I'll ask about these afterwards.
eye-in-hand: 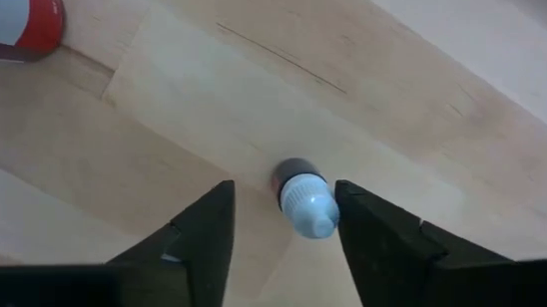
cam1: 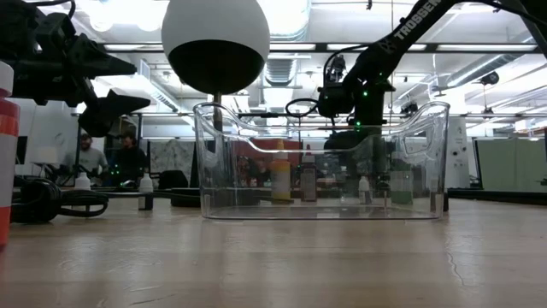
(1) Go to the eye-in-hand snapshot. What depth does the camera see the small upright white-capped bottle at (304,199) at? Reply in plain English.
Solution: Along the camera's viewing axis, the small upright white-capped bottle at (304,199) is 0.106 m out.
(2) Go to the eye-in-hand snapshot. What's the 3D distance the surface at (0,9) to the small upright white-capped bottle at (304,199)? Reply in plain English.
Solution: The small upright white-capped bottle at (304,199) lies at a distance from the surface at (0,9) of about 0.104 m.
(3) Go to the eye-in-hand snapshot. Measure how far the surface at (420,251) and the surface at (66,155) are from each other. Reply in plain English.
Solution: A straight line from the surface at (420,251) to the surface at (66,155) would be 0.128 m long.
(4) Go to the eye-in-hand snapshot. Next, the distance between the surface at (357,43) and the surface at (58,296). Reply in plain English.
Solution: Between the surface at (357,43) and the surface at (58,296), the distance is 0.126 m.
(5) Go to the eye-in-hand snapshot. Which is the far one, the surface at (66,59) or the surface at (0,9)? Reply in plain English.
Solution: Comparing the surface at (66,59) with the surface at (0,9), the object at greater depth is the surface at (66,59).
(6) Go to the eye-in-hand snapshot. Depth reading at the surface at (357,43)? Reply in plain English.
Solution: The depth of the surface at (357,43) is 0.130 m.
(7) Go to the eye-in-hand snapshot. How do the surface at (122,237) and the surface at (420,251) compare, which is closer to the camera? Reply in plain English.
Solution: Checking the surface at (122,237) against the surface at (420,251), the one with less depth is the surface at (420,251).
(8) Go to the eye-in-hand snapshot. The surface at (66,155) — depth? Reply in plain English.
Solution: The camera is separated from the surface at (66,155) by 0.126 m.
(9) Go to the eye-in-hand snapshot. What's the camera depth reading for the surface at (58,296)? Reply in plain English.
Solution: The range from the camera to the surface at (58,296) is 0.035 m.
